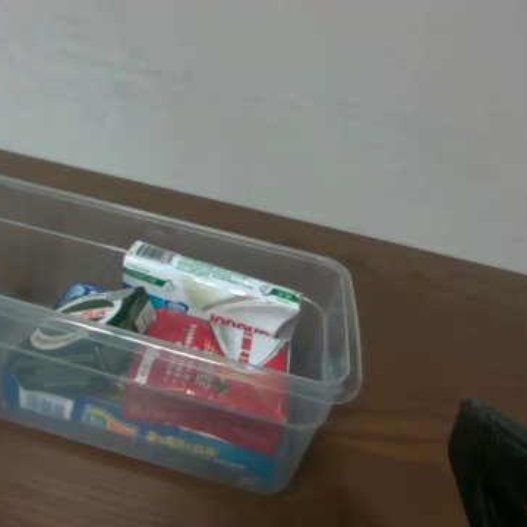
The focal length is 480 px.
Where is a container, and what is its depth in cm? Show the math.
Location: (59, 234)
Endpoints: (33, 426), (91, 199)
Span in the image = sqrt((91 - 33)^2 + (426 - 199)^2) = 234 px
True span ≈ 15.4 cm
Distance = focal length * true span / span in the image = 480 * 15.4 / 234 = 31.6 cm
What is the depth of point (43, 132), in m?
0.62
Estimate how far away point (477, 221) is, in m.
0.57
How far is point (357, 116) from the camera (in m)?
0.54
